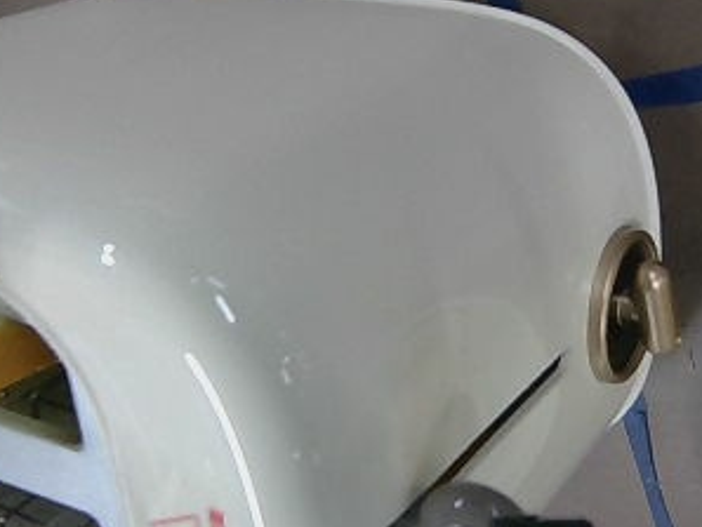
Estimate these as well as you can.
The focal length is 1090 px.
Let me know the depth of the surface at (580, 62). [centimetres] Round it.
Roughly 27 cm.
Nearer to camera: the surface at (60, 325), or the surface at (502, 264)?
The surface at (60, 325) is closer.
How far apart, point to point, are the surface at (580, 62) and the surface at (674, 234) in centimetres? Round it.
About 7 cm.
